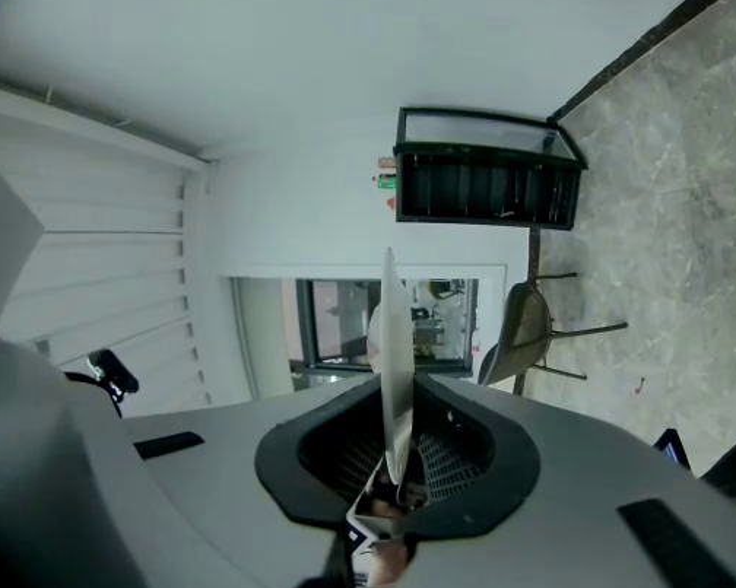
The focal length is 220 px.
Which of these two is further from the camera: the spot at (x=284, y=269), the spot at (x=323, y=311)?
the spot at (x=323, y=311)
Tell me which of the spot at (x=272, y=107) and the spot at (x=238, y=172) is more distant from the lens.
the spot at (x=238, y=172)
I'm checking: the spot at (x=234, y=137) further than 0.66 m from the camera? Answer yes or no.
yes
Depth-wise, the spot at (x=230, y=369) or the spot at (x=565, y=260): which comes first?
the spot at (x=565, y=260)
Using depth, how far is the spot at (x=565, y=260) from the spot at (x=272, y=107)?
around 1.94 m
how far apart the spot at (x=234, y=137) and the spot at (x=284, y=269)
around 1.04 m
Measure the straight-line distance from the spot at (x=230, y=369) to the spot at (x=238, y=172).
around 1.68 m
